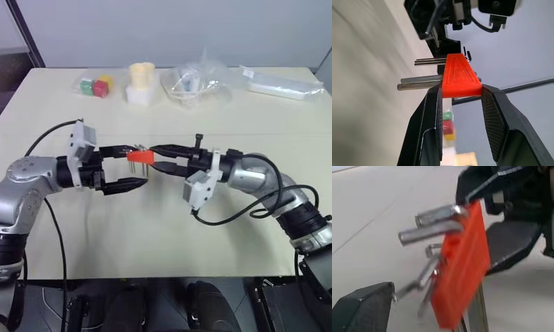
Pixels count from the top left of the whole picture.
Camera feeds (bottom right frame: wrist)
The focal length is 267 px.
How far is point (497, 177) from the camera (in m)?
0.129
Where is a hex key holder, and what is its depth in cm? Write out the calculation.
Position in the image: (462, 266)
Edges: (449, 328), (478, 201)
Size in pixels = √((478 − 449)² + (328 − 201)²) = 130 px
Physical size ≈ 5.0 cm
Distance from the camera = focal length × physical size / size in pixels = 267 × 5.0 / 130 = 10.3 cm
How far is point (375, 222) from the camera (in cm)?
40.7
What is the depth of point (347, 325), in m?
0.065
